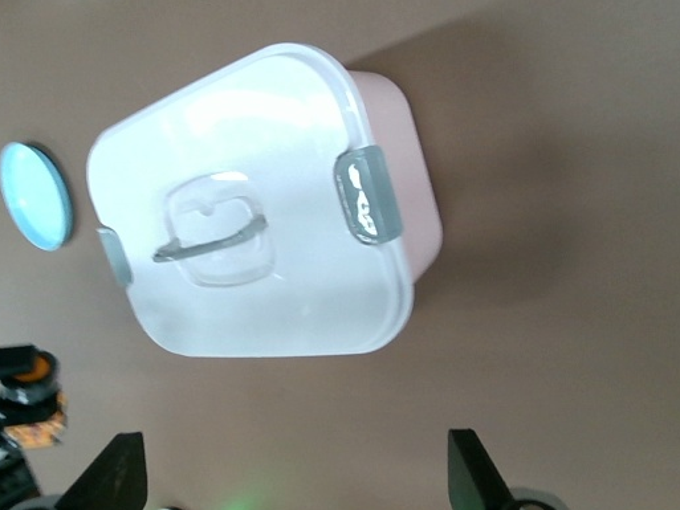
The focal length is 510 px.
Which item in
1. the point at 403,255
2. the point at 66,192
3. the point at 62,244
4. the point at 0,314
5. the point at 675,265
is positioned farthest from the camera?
the point at 0,314

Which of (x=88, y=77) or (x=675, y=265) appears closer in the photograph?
(x=675, y=265)

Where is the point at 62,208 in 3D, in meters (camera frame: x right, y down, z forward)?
(-0.452, -0.076, 0.824)

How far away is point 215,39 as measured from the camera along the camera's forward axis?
566 millimetres

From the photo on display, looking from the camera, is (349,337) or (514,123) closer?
(349,337)

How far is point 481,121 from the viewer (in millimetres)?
441

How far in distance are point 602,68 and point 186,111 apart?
32.2 centimetres

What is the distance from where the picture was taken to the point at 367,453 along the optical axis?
0.643 metres

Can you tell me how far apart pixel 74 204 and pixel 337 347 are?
622 mm

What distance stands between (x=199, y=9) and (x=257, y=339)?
37.4 centimetres

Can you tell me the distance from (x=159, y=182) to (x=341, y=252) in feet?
0.643

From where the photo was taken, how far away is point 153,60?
628 millimetres

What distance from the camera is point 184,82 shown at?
0.611 metres

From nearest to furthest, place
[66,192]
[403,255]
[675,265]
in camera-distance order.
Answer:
1. [403,255]
2. [675,265]
3. [66,192]

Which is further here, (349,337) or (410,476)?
(410,476)

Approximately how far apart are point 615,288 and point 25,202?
0.920 meters

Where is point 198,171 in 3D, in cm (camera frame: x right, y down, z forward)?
(-11.9, -7.0, 42.8)

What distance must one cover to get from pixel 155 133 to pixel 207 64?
0.185m

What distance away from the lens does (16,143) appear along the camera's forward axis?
0.833 m

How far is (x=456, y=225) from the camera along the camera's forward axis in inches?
19.06

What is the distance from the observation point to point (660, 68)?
364mm

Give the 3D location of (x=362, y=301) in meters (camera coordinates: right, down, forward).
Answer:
(0.016, 0.034, 0.378)

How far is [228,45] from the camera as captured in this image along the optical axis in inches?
22.01
